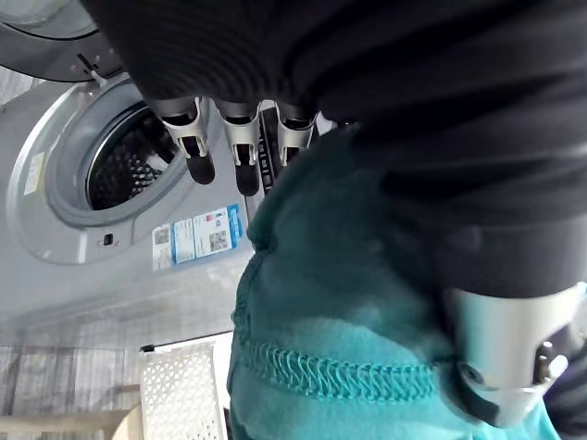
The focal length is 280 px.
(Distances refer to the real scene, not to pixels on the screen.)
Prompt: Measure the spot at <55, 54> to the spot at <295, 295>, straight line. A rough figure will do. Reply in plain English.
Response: Taking depth into account, the spot at <55, 54> and the spot at <295, 295> are 737 millimeters apart.

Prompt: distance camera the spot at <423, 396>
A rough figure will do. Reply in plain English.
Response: The spot at <423, 396> lies at roughly 73 millimeters from the camera.

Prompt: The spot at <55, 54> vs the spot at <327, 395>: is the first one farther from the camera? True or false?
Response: True

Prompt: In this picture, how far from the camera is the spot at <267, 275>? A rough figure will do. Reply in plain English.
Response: Measured from the camera, the spot at <267, 275> is 100 millimeters away.

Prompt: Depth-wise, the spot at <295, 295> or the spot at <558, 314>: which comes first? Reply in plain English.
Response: In the depth comparison of the spot at <295, 295> and the spot at <558, 314>, the closer one is the spot at <558, 314>.

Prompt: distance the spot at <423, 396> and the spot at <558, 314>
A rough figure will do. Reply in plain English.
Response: The real-world distance between the spot at <423, 396> and the spot at <558, 314> is approximately 38 millimeters.

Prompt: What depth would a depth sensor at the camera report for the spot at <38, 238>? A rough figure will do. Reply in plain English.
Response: The spot at <38, 238> appears at a camera distance of 460 millimeters.

